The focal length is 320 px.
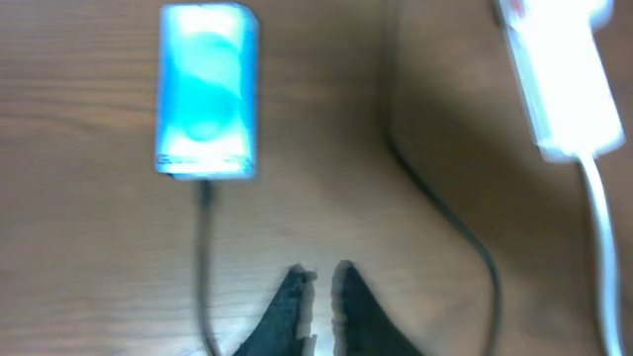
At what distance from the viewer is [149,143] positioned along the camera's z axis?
0.281 metres

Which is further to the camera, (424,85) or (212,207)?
(424,85)

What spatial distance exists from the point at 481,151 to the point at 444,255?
9.8cm

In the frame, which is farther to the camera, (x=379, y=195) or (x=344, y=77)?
(x=344, y=77)

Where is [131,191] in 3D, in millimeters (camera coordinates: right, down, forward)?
(-156, 13, 273)

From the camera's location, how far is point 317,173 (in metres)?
0.279

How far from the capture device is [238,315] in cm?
25.6

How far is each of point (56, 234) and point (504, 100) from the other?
41.0 cm

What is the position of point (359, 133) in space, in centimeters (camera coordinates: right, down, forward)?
(4.1, -3.9, 28.7)

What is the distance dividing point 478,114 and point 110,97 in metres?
0.335

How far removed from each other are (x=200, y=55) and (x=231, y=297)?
8.40 inches

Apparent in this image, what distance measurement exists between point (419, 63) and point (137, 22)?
271 mm

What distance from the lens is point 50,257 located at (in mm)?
261

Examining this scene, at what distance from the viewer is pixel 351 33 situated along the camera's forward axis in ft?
1.003

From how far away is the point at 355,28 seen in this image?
30.7cm

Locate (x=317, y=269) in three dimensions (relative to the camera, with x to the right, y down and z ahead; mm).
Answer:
(4, 76, 264)

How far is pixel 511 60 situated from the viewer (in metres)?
0.302

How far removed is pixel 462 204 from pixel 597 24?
232 millimetres

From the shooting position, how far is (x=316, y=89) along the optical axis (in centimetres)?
29.4

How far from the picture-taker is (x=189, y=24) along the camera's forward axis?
29.8cm
